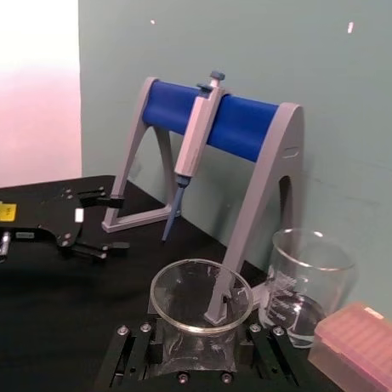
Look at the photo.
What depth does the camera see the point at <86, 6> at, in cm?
It's about 89.9 cm away.
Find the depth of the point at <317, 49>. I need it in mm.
Roughly 422 mm from the viewpoint.
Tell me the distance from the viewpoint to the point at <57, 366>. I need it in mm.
Estimated at 337 mm.
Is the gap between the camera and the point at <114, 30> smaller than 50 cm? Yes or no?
No
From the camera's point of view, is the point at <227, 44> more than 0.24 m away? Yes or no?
Yes
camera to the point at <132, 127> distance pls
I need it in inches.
22.3 in, roughly.
